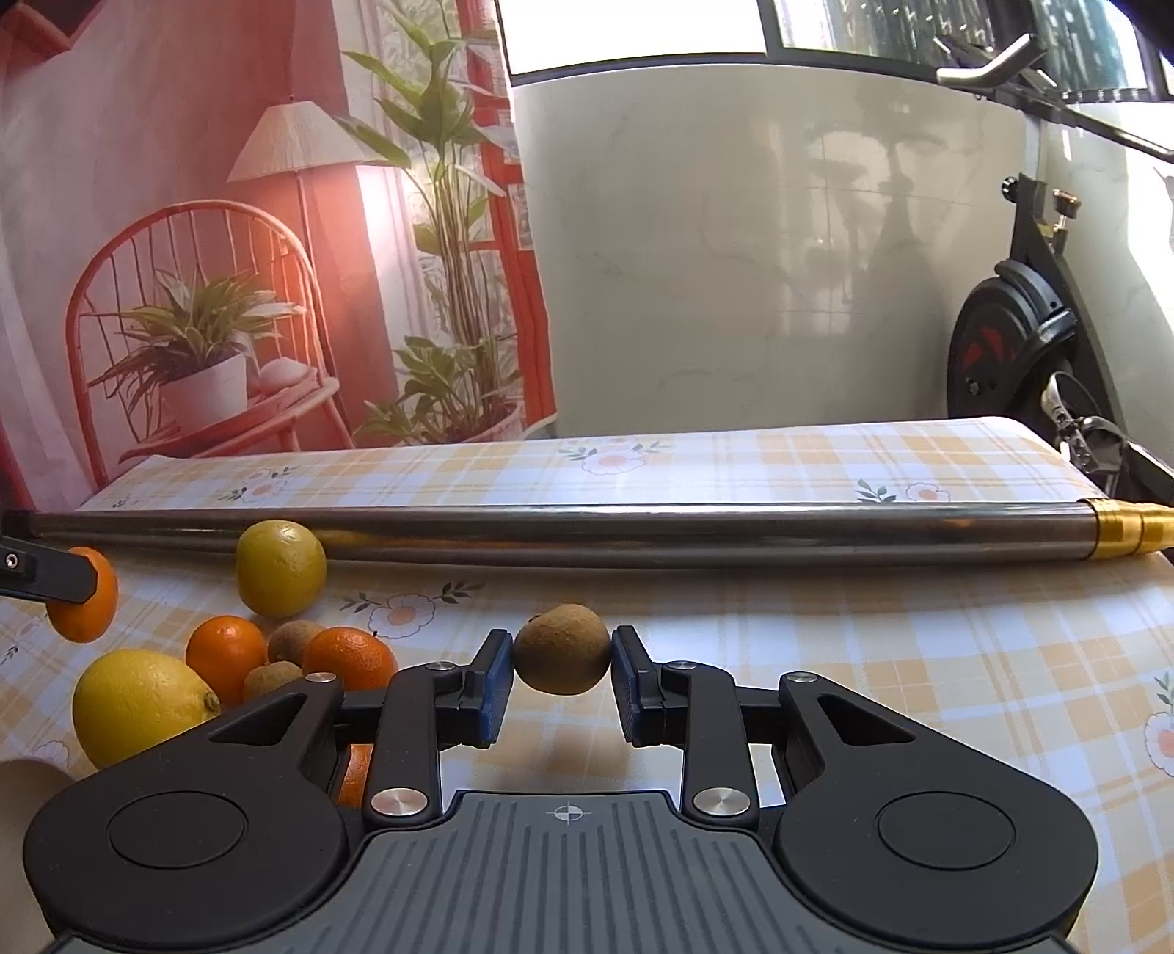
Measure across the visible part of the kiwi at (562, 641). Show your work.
True size ≈ 2.3 cm
Opposite edges: (562, 605), (562, 694)
Apparent size = 694 − 605 = 89 px
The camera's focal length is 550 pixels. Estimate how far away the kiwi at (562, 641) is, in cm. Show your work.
Depth = focal length × true size ÷ apparent size = 550 × 2.3 ÷ 89 = 14.2 cm
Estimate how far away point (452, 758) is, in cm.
16.5
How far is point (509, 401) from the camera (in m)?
1.111
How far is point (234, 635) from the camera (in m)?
0.188
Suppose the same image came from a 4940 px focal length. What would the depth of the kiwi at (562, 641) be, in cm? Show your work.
Depth = focal length × true size ÷ apparent size = 4940 × 2.3 ÷ 89 = 127.7 cm
